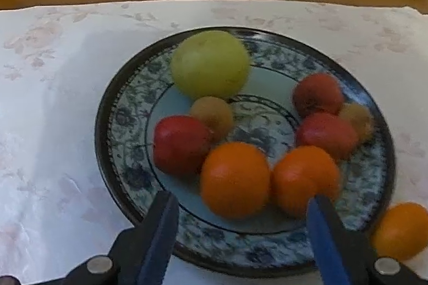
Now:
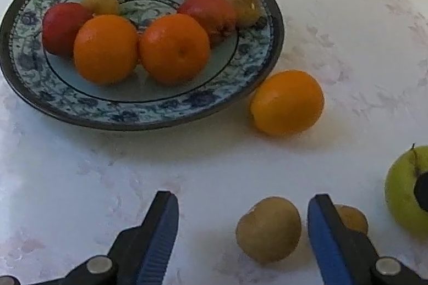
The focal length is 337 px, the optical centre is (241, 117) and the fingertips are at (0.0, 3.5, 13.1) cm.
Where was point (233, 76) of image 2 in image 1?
[352, 204]
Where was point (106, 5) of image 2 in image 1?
[223, 120]
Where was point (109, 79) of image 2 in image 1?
[240, 215]
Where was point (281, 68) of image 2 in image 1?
[396, 197]
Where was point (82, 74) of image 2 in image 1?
[209, 206]
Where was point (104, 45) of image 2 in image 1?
[243, 185]
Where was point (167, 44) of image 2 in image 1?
[305, 185]
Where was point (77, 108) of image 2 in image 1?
[205, 243]
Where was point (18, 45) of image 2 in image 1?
[119, 155]
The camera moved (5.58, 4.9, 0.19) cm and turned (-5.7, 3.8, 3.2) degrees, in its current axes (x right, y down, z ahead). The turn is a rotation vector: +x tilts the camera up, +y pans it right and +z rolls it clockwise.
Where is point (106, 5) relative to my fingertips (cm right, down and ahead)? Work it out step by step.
In image 1: (223, 120)
Lens distortion: too large to triangulate
Depth by eye ≈ 17.4 cm
Right of the camera ≈ -7.7 cm
Down from the camera ≈ -6.4 cm
Offset = (right, down, depth) − fingertips = (-7.7, -6.4, 17.4) − (0.0, 3.5, 13.1) = (-7.7, -9.9, 4.3) cm
Between the fingers? no
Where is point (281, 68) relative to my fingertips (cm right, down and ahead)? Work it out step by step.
In image 1: (396, 197)
Lens distortion: too large to triangulate
Depth by eye ≈ 20.5 cm
Right of the camera = (x − centre x) × depth ÷ focal length = (281 − 241) × 20.5 ÷ 337 = 2.4 cm
Down from the camera = (y − centre y) × depth ÷ focal length = (68 − 117) × 20.5 ÷ 337 = -3.0 cm
Offset = (right, down, depth) − fingertips = (2.4, -3.0, 20.5) − (0.0, 3.5, 13.1) = (2.4, -6.5, 7.4) cm
Between the fingers? no
